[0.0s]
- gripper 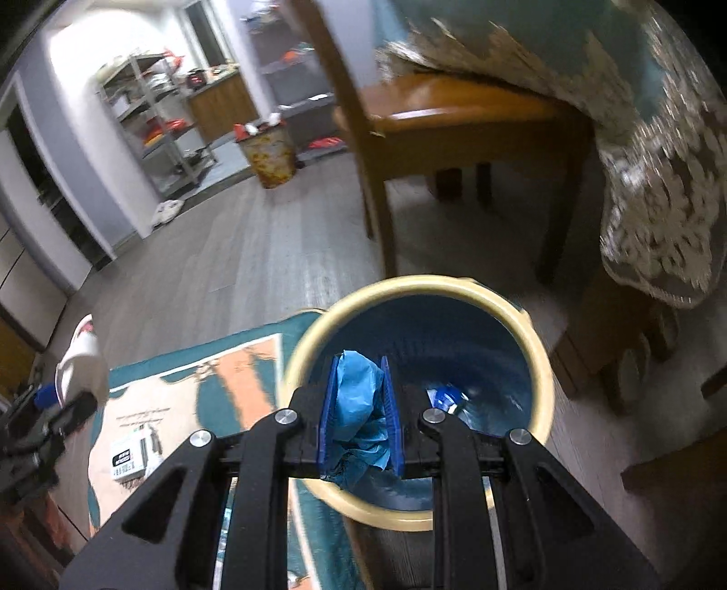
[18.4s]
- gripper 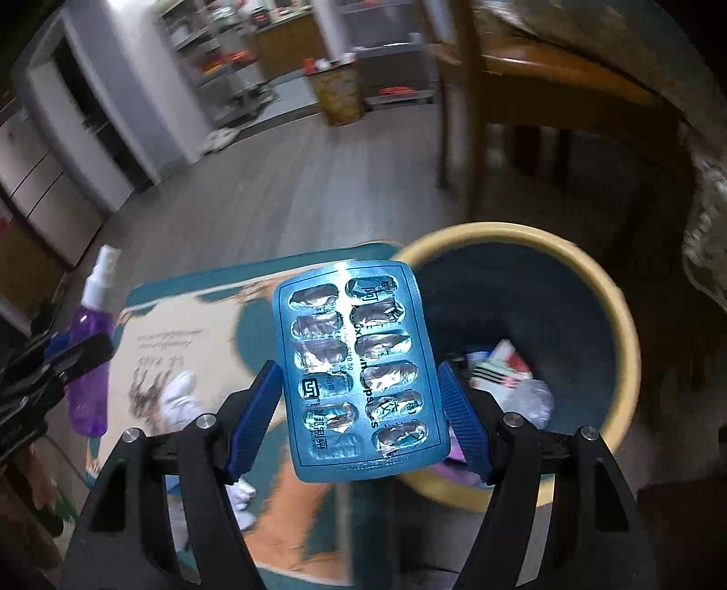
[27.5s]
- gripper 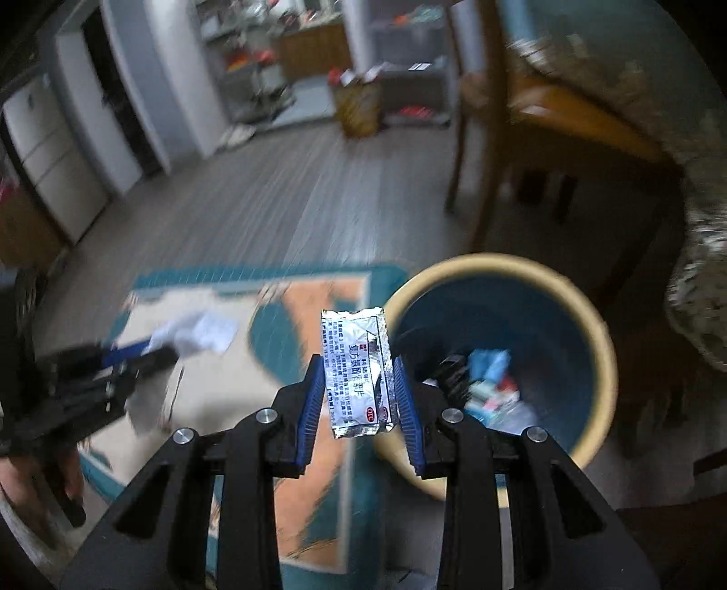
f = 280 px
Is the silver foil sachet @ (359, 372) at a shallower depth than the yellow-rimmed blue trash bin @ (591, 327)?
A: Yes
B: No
A
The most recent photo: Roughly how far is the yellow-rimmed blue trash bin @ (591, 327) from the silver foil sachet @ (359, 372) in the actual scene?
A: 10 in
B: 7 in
A
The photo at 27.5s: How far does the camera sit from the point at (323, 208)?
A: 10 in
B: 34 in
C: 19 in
B
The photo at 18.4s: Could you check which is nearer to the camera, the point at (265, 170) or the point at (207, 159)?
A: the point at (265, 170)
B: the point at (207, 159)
A
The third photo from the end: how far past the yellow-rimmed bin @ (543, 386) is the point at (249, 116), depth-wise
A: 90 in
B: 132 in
A
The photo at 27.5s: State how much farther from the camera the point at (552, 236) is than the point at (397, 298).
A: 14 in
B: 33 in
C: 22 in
A
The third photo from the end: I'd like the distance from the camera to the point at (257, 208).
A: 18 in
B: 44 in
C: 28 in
B
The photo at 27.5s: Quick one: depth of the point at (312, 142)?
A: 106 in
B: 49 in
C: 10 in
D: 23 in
B
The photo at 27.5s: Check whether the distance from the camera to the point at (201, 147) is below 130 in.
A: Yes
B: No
A
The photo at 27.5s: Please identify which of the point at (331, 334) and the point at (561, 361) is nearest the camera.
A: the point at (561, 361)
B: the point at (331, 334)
B
